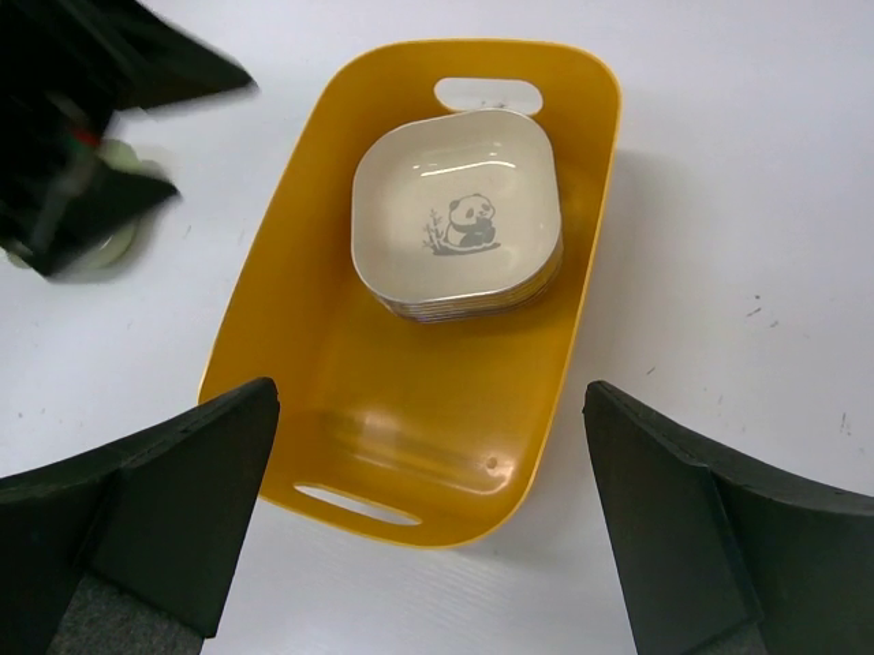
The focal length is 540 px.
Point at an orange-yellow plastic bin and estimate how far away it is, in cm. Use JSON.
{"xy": [419, 422], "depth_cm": 39.4}
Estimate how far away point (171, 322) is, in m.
0.487
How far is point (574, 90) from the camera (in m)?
0.353
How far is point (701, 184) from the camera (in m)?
0.405
